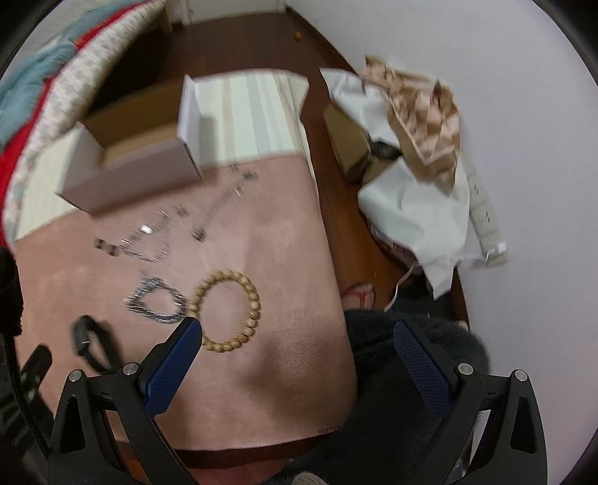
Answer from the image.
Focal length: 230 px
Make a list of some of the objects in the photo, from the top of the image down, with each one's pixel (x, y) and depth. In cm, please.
striped cloth: [247, 116]; 27.0 cm
brown cardboard box: [350, 143]; 62.8 cm
white power strip: [483, 216]; 49.4 cm
silver necklace: [199, 232]; 22.7 cm
silver necklace: [124, 247]; 21.2 cm
silver necklace: [134, 302]; 20.1 cm

